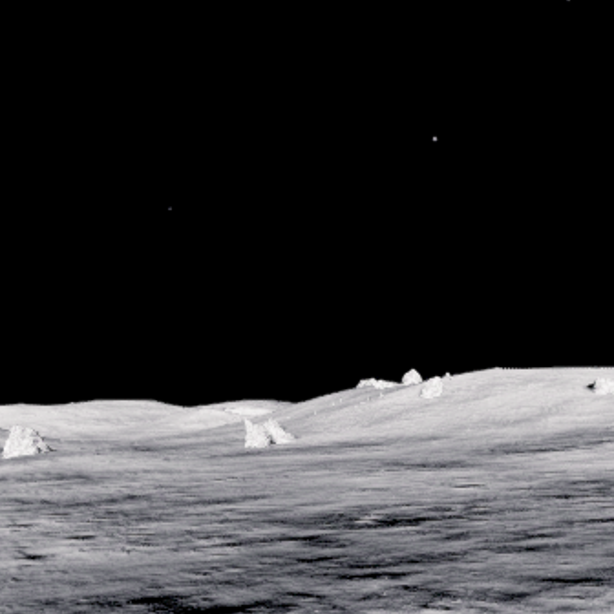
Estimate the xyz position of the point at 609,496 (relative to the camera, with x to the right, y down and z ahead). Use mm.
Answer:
(11938, 7541, 21252)

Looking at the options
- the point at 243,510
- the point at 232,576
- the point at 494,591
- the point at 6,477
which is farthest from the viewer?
the point at 6,477

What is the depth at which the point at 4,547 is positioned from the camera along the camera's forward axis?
2108cm

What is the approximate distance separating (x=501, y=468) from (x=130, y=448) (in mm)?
50645

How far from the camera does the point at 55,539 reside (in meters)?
21.8

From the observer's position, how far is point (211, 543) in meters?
18.8

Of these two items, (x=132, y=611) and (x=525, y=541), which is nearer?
(x=132, y=611)

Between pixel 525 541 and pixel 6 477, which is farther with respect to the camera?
pixel 6 477

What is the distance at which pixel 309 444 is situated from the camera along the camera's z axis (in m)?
64.6

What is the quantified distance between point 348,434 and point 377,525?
51.9m

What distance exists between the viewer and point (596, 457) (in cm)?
3434

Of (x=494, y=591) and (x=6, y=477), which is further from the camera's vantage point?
(x=6, y=477)

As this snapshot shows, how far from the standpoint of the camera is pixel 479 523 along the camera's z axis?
1813 centimetres

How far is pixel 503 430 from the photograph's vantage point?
194 feet

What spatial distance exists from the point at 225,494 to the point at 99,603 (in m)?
19.4

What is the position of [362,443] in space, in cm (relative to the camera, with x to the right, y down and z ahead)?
(634, 1485, 6162)

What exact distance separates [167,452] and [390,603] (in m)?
57.3

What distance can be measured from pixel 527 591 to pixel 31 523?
72.9ft

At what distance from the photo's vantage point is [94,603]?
1312 cm

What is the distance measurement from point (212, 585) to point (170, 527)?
9618 millimetres

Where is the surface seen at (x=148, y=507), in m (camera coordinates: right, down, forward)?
(-7.30, 9.76, 29.11)

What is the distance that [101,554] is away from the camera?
18482 millimetres

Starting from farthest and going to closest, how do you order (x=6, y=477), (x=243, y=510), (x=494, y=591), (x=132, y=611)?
(x=6, y=477), (x=243, y=510), (x=132, y=611), (x=494, y=591)
